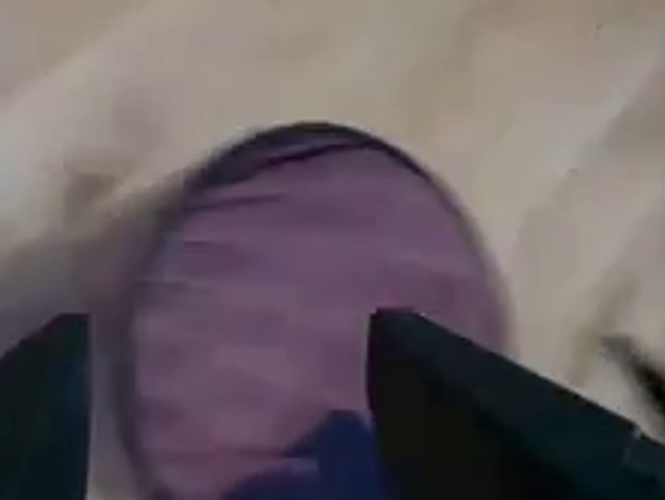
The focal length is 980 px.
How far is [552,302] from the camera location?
46.6cm

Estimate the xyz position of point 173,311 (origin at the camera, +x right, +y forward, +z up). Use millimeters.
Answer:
(-28, 170, -11)

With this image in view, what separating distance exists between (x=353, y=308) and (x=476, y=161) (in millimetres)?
266

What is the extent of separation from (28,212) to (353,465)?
173mm

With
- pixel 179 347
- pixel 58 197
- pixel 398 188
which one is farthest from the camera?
pixel 58 197

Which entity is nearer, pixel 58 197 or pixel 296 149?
pixel 296 149

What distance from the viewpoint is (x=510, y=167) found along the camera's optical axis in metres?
0.46

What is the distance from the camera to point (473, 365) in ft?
0.31

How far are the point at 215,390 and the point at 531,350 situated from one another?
0.30 metres

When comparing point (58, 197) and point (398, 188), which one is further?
point (58, 197)

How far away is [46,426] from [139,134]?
0.905 feet

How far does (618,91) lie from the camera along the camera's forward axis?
51.0 cm

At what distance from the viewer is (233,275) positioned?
17.7cm

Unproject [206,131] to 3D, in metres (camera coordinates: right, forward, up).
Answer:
(-0.047, 0.358, 0.044)

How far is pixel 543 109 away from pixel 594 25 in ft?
0.20

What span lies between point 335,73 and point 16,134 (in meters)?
0.14

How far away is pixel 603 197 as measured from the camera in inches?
19.44

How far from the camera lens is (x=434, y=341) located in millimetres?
100

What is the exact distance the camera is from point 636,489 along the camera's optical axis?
0.07m

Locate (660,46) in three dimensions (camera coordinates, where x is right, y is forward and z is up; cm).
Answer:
(16.4, 53.4, 10.5)

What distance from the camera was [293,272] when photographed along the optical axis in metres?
0.18

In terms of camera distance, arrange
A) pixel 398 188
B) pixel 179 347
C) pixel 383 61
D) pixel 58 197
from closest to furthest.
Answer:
1. pixel 179 347
2. pixel 398 188
3. pixel 58 197
4. pixel 383 61
